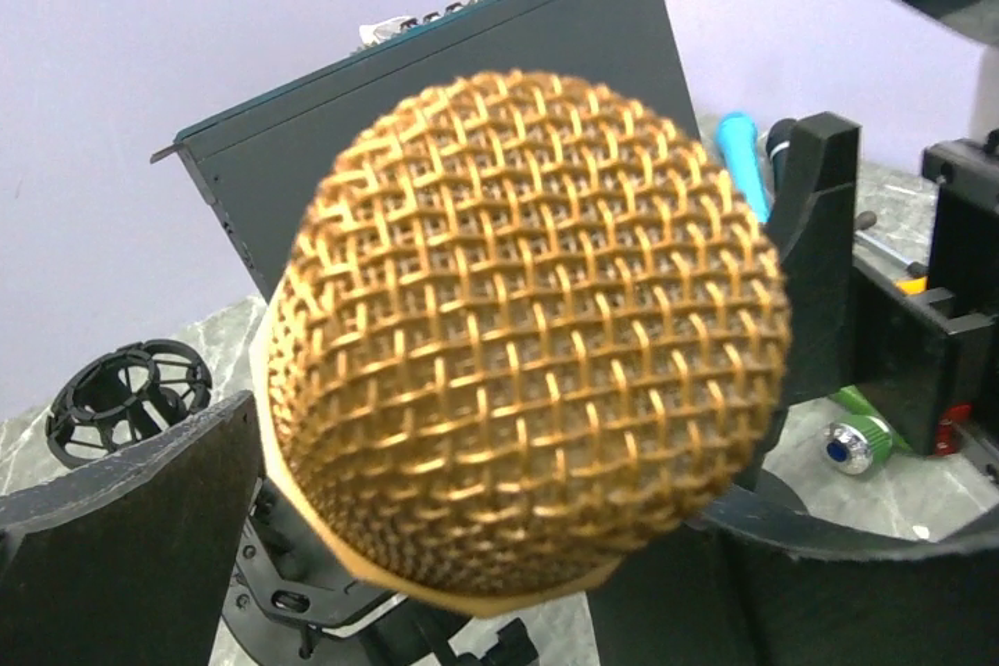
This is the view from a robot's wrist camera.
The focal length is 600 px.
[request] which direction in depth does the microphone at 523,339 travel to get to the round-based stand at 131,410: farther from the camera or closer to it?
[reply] farther
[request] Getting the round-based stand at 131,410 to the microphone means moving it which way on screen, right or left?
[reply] right
